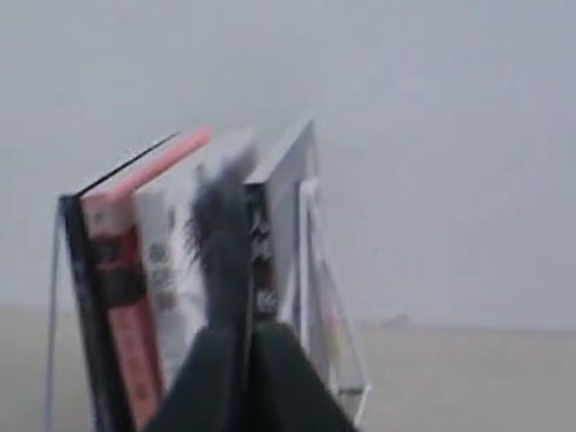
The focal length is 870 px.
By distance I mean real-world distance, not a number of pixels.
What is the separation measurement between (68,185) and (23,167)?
5.3cm

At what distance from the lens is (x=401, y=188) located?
711 millimetres

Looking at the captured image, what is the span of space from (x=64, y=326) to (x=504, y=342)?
1.338ft

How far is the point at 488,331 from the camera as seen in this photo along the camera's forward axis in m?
0.718

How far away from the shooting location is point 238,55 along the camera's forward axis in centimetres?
72.6

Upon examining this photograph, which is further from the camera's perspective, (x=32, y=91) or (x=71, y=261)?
(x=32, y=91)

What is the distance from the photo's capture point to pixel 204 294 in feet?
1.549

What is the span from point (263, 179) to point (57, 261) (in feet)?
1.501

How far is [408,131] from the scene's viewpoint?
2.269ft

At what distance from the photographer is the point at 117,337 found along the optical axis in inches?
18.80

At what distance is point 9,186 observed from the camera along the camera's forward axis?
867 millimetres

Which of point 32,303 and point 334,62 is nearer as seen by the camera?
point 334,62

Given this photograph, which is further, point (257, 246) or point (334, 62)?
point (334, 62)

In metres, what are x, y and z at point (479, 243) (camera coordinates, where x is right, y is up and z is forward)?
(0.151, -0.021, 0.701)

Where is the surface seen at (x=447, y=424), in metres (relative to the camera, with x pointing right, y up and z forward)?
(0.106, -0.138, 0.601)

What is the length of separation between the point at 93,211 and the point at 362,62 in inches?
11.94

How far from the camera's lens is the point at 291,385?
0.328 ft
